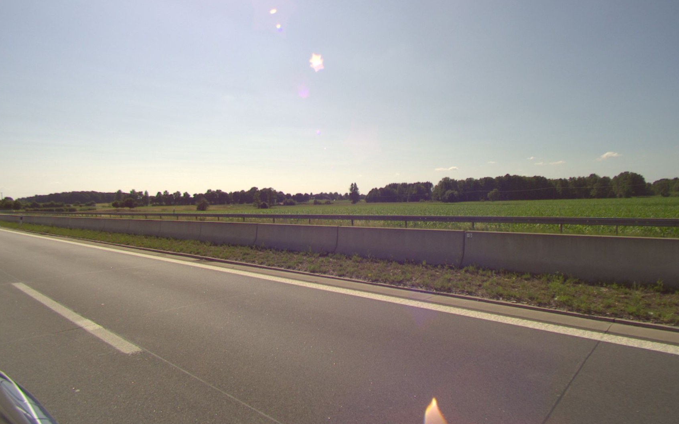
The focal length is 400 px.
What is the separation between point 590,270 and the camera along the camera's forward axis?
21.7ft

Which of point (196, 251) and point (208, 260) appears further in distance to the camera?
point (196, 251)

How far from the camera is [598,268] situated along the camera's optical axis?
21.4 feet

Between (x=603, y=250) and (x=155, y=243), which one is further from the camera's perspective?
(x=155, y=243)

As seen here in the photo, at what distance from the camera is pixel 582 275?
656cm

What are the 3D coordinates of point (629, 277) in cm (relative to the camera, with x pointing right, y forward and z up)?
(452, 620, -98)

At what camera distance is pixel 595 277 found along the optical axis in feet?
21.3

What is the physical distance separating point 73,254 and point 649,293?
15618 mm

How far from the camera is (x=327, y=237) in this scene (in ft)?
35.2

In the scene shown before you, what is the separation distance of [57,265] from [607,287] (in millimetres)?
12629

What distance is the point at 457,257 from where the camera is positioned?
815cm

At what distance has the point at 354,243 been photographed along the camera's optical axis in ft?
33.0

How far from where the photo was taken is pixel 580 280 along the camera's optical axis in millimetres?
6505

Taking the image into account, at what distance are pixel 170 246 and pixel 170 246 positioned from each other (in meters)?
0.35

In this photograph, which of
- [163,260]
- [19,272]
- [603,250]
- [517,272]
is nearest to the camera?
[603,250]

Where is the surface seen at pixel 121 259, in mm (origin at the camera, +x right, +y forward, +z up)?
(-6532, 12090, -1379)

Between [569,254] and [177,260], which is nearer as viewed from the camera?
[569,254]

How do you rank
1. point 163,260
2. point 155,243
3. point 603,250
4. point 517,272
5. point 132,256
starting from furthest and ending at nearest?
point 155,243
point 132,256
point 163,260
point 517,272
point 603,250

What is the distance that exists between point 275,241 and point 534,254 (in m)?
7.37

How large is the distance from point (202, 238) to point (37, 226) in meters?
25.5

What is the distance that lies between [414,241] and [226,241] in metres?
7.35

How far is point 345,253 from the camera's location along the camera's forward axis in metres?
10.1

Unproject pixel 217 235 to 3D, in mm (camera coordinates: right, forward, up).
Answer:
(-4347, 14366, -814)
